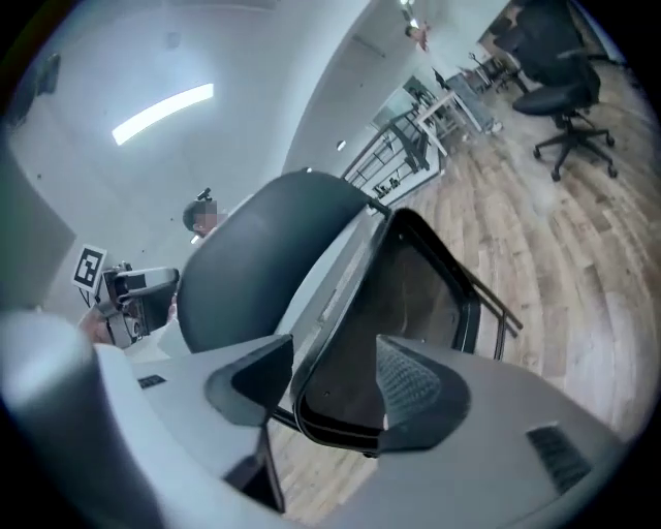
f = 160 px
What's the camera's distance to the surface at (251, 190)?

14.2 ft

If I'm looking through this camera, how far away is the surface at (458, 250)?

3.0 ft

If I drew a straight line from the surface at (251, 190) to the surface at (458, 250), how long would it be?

17.2 ft

